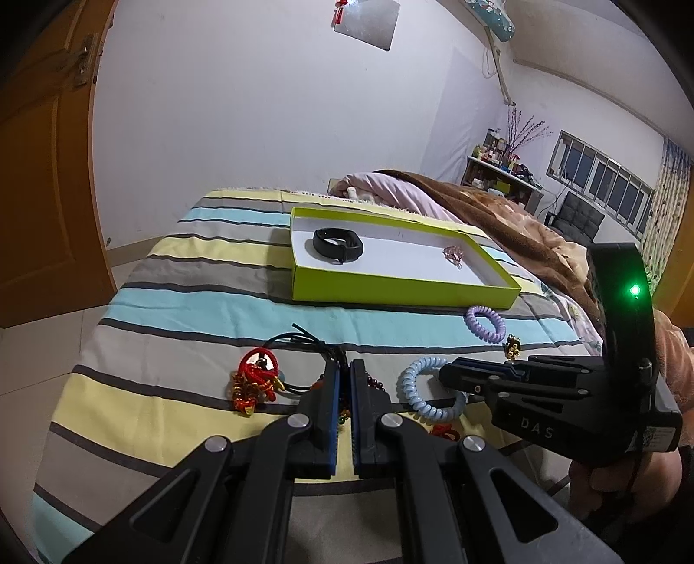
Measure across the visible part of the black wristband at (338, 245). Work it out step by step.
Physical size ≈ 5.7 cm
Edge pixels: (313, 245), (363, 245)
Size in the image = 363 - 313 = 50 px
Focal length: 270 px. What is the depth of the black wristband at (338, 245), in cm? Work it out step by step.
Distance from the camera = focal length × physical size / size in the image = 270 × 5.7 / 50 = 30.8 cm
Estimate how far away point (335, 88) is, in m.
1.050
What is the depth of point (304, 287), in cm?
22.1
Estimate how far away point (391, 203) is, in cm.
70.7
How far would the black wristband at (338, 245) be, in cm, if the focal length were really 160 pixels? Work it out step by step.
Distance from the camera = focal length × physical size / size in the image = 160 × 5.7 / 50 = 18.2 cm
